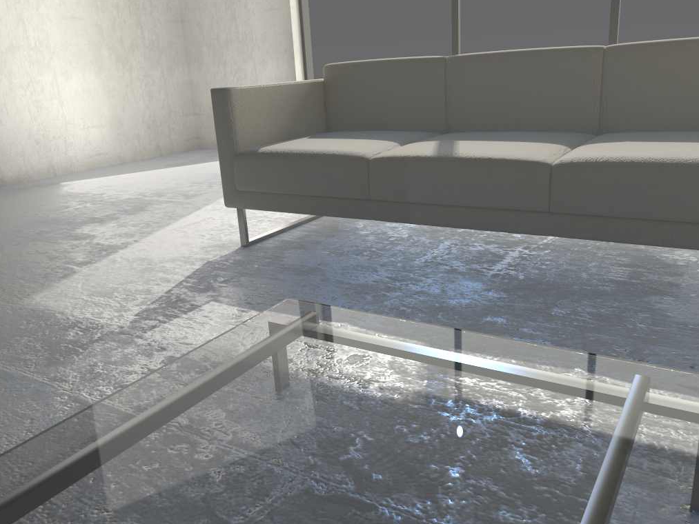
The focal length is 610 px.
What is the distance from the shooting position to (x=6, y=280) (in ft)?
6.95

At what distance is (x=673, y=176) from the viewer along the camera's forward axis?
4.84ft

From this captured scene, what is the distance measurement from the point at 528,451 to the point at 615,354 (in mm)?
722

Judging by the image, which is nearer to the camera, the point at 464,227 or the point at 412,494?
the point at 412,494

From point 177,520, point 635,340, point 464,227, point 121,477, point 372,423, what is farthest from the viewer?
point 464,227

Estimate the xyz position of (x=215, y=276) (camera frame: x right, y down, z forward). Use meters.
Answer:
(-0.44, 0.05, 2.03)

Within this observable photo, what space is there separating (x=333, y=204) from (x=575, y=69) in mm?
941

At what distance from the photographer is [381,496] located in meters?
0.66

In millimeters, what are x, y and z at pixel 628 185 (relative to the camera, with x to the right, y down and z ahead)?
(700, -191, 1532)

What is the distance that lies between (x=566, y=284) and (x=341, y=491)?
4.19 feet

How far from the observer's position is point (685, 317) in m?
1.50

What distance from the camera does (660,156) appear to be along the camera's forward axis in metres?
1.51

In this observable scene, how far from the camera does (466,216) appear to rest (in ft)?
5.94

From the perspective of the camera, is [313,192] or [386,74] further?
[386,74]

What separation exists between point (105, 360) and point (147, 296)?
1.43ft

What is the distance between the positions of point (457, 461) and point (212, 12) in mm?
5103

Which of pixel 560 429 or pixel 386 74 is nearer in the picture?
pixel 560 429

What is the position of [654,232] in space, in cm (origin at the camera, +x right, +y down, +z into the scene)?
(77, -8, 155)

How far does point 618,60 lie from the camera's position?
2006 millimetres

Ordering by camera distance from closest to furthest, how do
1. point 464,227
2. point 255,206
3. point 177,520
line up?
point 177,520 → point 464,227 → point 255,206

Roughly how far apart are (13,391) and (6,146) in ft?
11.2

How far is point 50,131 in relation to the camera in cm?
443

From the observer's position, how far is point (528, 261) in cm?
198
